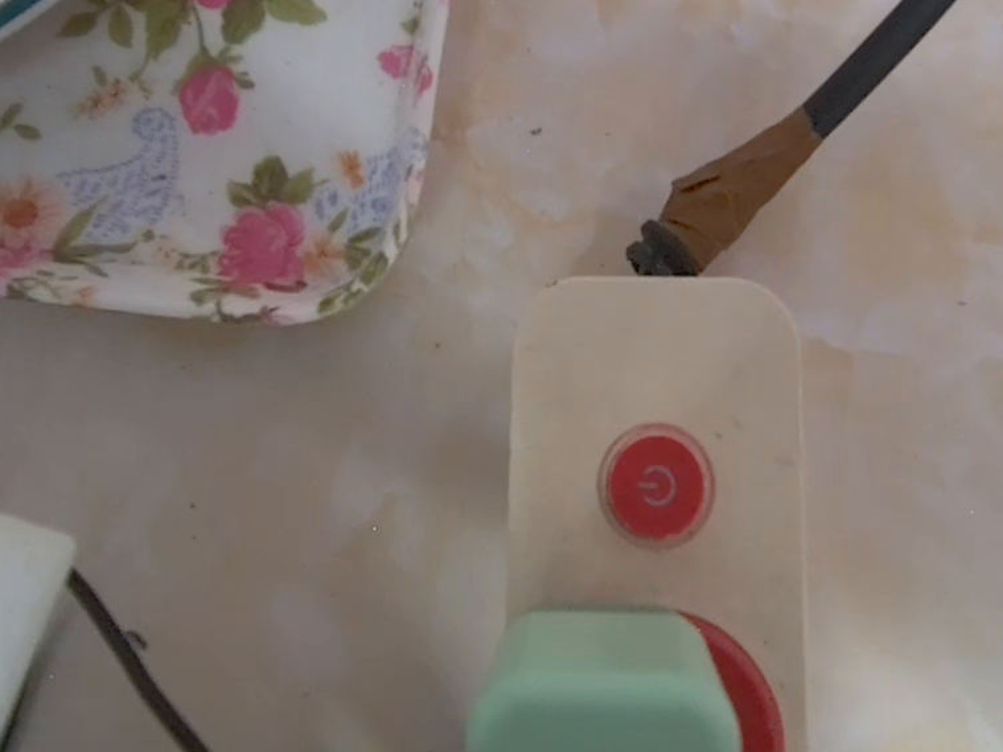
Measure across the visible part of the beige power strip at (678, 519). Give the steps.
Physical size ≈ 4.7 cm
Opposite edges: (508, 522), (804, 517)
Size in the image = √((804 − 508)² + (522 − 517)²) = 296 px
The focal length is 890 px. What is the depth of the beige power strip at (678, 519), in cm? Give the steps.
Distance = focal length × physical size / size in the image = 890 × 4.7 / 296 = 14.1 cm
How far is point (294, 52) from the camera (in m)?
0.18
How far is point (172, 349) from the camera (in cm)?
17.3
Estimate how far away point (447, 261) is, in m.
0.18
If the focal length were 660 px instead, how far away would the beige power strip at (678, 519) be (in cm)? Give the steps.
Distance = focal length × physical size / size in the image = 660 × 4.7 / 296 = 10.5 cm
